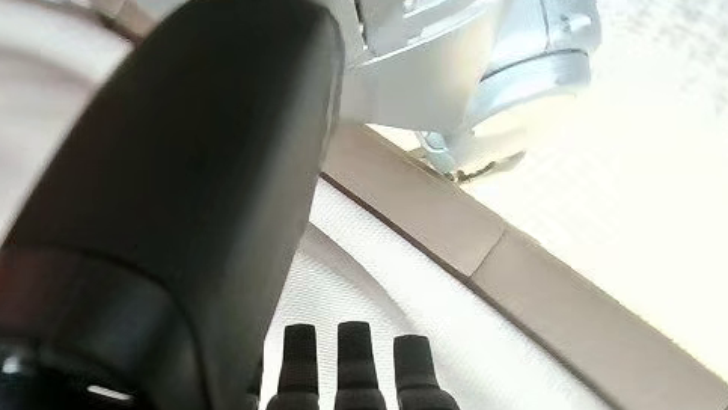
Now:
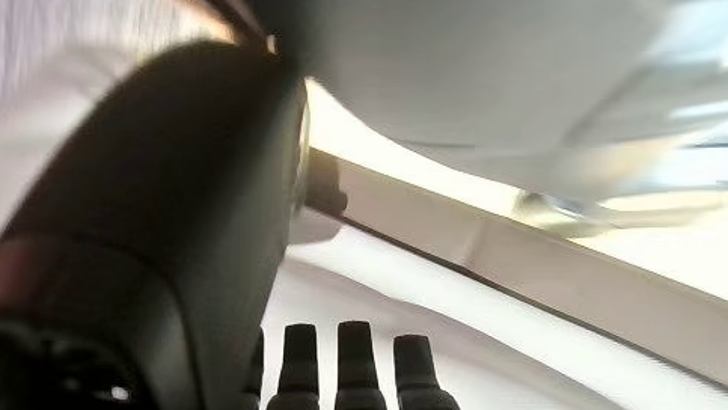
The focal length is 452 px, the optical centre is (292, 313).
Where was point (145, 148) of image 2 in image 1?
on the gripper
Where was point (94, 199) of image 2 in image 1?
on the gripper
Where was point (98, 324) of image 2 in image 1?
on the gripper
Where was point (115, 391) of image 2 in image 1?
on the gripper
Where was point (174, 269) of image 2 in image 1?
on the gripper
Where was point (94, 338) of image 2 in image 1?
on the gripper
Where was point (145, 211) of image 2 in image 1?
on the gripper
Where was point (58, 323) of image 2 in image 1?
on the gripper
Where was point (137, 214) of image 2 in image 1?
on the gripper
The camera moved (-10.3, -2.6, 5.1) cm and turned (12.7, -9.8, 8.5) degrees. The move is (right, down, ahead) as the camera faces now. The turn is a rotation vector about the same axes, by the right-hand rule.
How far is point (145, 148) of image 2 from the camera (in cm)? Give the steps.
Match in image 1: it moves with the camera, so can't triangulate
Depth ≈ 5.8 cm
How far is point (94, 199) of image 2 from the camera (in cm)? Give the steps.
Match in image 1: it moves with the camera, so can't triangulate
Depth ≈ 5.3 cm
